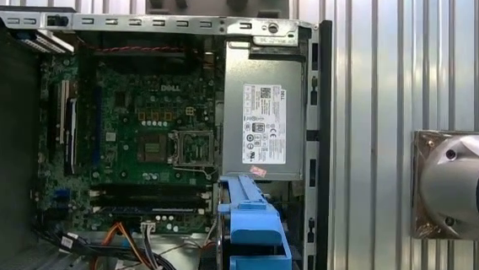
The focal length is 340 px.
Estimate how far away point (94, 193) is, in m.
0.444
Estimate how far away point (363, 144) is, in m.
0.493
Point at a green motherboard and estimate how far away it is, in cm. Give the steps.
Pixel: (128, 138)
Endpoints: (39, 139), (216, 146)
Apparent size = √((216 - 39)² + (146 - 139)²) = 177 px
Physical size ≈ 24.6 cm
Depth = focal length × physical size / apparent size = 340 × 24.6 / 177 = 47.3 cm
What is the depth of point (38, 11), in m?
0.313
